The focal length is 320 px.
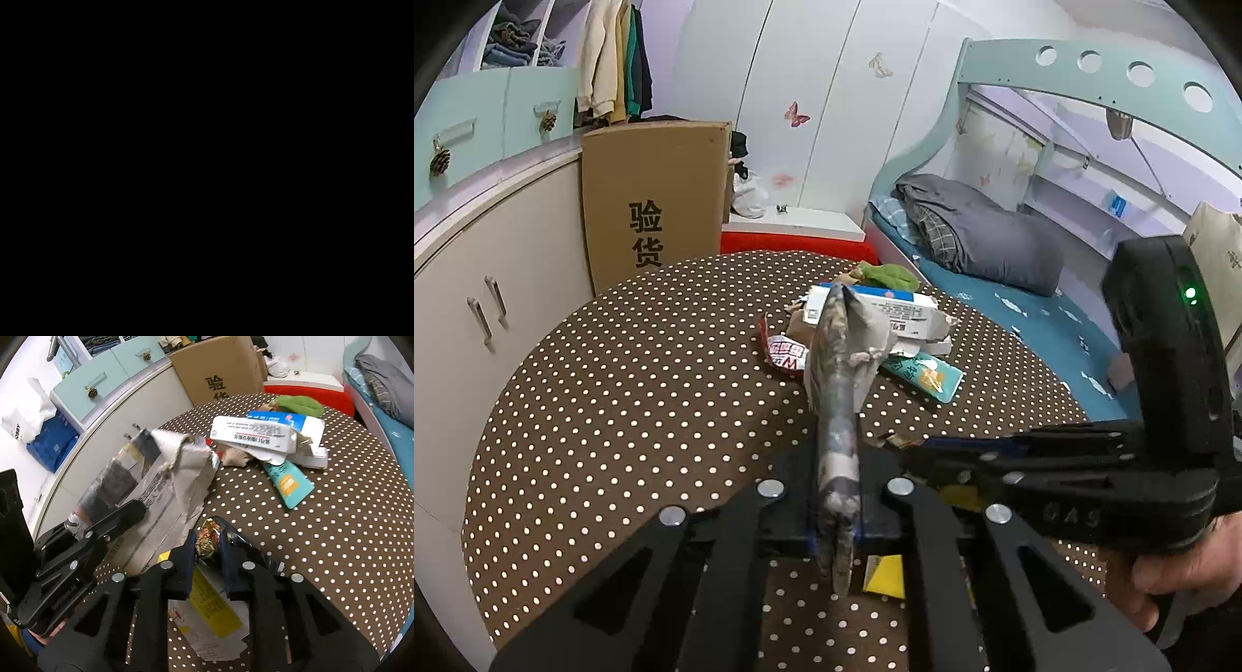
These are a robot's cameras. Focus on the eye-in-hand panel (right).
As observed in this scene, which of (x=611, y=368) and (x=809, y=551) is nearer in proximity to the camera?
(x=809, y=551)

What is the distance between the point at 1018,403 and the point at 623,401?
33.8 centimetres

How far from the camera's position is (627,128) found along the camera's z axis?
1.913 feet

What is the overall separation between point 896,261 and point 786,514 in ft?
4.772

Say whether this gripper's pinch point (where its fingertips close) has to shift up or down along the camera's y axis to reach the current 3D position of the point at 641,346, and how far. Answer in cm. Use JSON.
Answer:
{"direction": "up", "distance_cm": 3.4}

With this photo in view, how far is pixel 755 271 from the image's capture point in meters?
0.339

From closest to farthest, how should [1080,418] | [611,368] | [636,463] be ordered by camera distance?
1. [636,463]
2. [611,368]
3. [1080,418]

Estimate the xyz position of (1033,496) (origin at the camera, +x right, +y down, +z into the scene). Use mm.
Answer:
(65, 49, 78)

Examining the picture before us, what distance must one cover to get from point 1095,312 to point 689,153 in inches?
84.29

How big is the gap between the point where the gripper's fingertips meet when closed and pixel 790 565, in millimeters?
81

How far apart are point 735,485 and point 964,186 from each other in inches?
75.90

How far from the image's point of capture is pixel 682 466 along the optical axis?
0.162m

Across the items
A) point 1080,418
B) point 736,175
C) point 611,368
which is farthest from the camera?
point 736,175

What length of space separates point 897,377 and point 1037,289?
156.8 centimetres

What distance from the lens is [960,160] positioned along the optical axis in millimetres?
1576

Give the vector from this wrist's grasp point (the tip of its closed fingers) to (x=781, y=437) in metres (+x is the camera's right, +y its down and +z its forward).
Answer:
(-0.031, 0.024, 0.065)

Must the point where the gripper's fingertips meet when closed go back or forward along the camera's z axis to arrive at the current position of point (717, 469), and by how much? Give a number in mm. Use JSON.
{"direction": "forward", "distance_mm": 37}

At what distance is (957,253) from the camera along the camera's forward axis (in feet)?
3.953

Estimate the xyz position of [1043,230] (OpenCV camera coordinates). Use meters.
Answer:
(1.131, -0.614, 1.335)

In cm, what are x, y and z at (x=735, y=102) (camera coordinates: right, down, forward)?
(-44.8, -114.2, 112.3)

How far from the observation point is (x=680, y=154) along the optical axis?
2.246ft

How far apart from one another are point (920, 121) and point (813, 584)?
6.255ft

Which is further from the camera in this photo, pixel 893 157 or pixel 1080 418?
pixel 893 157

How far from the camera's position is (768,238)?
1.312 metres

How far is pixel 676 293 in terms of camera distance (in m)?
0.279

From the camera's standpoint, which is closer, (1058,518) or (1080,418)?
(1058,518)

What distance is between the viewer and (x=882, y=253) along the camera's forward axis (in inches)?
60.59
